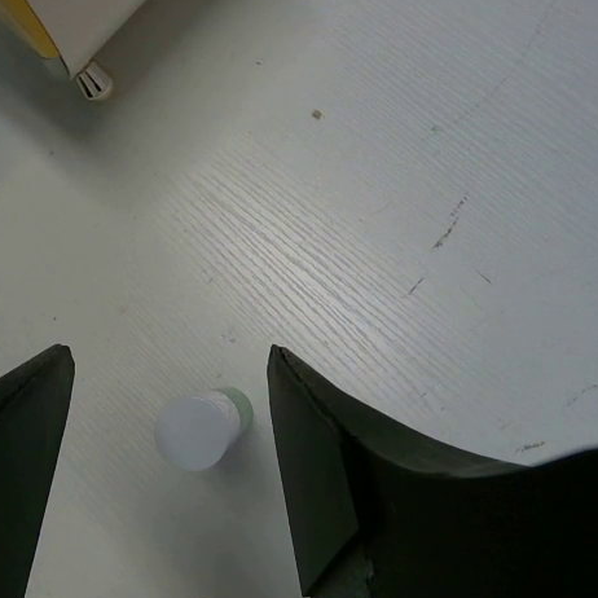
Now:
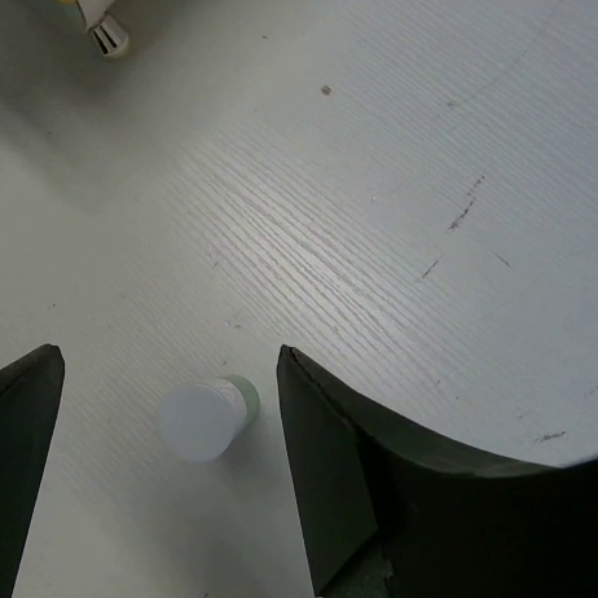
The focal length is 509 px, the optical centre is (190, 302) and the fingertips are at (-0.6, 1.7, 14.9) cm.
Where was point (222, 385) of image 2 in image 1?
[217, 397]
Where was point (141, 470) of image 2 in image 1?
[139, 480]
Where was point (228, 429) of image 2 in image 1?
[222, 439]
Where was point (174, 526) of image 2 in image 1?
[171, 534]
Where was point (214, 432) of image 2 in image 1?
[209, 442]
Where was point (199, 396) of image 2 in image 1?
[195, 408]
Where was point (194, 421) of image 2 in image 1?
[191, 431]
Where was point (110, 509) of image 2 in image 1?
[110, 518]
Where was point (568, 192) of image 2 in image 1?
[545, 213]
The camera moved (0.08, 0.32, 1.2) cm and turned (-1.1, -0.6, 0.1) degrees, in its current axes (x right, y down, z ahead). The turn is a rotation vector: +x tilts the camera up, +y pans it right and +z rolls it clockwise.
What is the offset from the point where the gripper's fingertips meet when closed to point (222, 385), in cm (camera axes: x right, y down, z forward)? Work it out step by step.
In image 1: (217, 397)
Lens distortion: small
Without the rotation = (217, 397) rotated by (1.1, 0.6, -0.1) degrees = (222, 387)
Disparity in y = 387 − 385 = 2 px, too small to triangulate
Depth by eye ≈ 23.4 cm
Right of the camera = (x − centre x) × depth / focal length = (222 − 190) × 23.4 / 509 = 1.5 cm
Down from the camera = (y − centre y) × depth / focal length = (385 − 302) × 23.4 / 509 = 3.8 cm
From the fingertips = (right, down, depth) − fingertips = (1.5, 3.8, 23.4) − (-0.6, 1.7, 14.9) = (2.1, 2.1, 8.5) cm
Would closing now pinch that exact spot? no
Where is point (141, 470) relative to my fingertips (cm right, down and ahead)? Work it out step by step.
In image 1: (139, 480)
Lens distortion: small
Without the rotation = (139, 480) rotated by (1.1, 0.6, -0.1) degrees = (145, 469)
Disparity in x = 145 − 141 = 4 px, too small to triangulate
Depth by eye ≈ 30.9 cm
Right of the camera = (x − centre x) × depth / focal length = (141 − 190) × 30.9 / 509 = -3.0 cm
Down from the camera = (y − centre y) × depth / focal length = (470 − 302) × 30.9 / 509 = 10.2 cm
From the fingertips = (right, down, depth) − fingertips = (-3.0, 10.2, 30.9) − (-0.6, 1.7, 14.9) = (-2.4, 8.5, 16.0) cm
Would closing now pinch that exact spot? no
